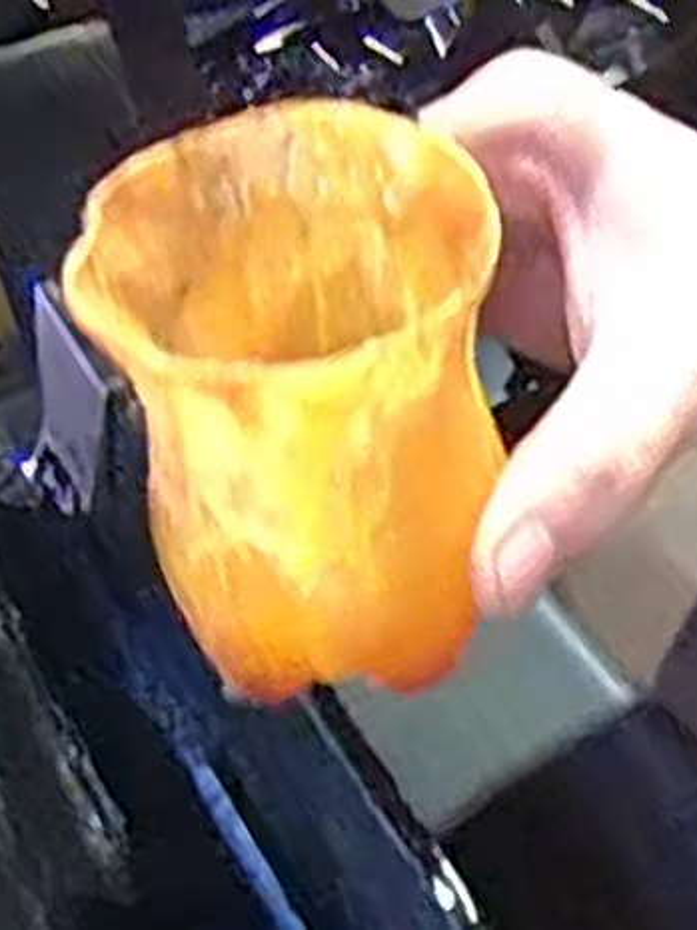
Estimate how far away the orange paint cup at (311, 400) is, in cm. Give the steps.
Edge pixels: (281, 101), (281, 703)
Actual size ≈ 9.4 cm
Apparent size = 703 - 101 = 602 px
Focal length ≈ 1460 px
Depth = focal length · actual size / apparent size = 1460 · 9.4 / 602 = 22.8 cm
